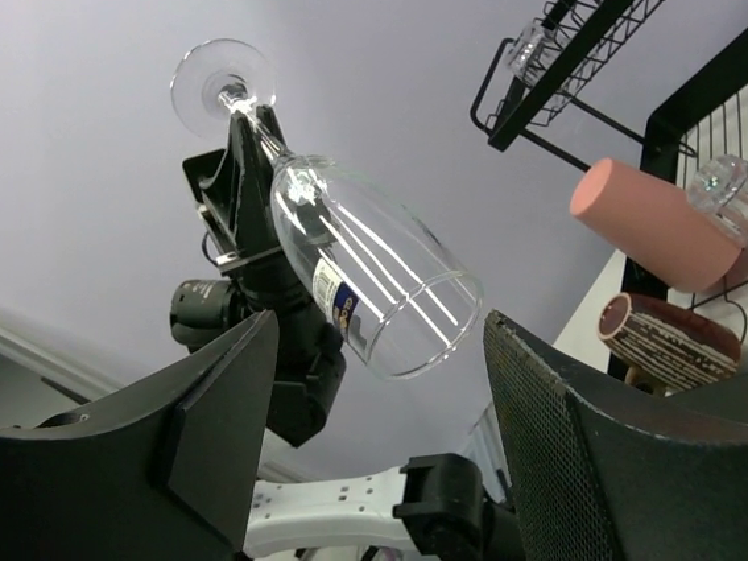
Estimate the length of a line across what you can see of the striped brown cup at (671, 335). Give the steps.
True size ~ 5.8 cm
Opposite edges: (651, 377), (685, 308)
Size in the image = sqrt((685 - 651)**2 + (377 - 308)**2) = 77 px
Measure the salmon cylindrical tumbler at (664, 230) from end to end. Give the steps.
True size ~ 14.3 cm
Opposite edges: (587, 173), (724, 274)
Size in the image = sqrt((724 - 587)**2 + (274 - 173)**2) = 170 px
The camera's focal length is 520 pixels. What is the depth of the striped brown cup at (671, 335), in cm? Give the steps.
Distance = focal length * true size / size in the image = 520 * 5.8 / 77 = 39.2 cm
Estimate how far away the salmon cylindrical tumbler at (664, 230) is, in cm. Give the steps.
Distance = focal length * true size / size in the image = 520 * 14.3 / 170 = 43.7 cm
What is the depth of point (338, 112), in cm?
69.9
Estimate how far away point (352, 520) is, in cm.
49.2
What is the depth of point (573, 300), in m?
0.745
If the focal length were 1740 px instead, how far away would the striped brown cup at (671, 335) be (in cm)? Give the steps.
Distance = focal length * true size / size in the image = 1740 * 5.8 / 77 = 131.1 cm
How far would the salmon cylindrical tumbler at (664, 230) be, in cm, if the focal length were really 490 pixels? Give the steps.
Distance = focal length * true size / size in the image = 490 * 14.3 / 170 = 41.2 cm
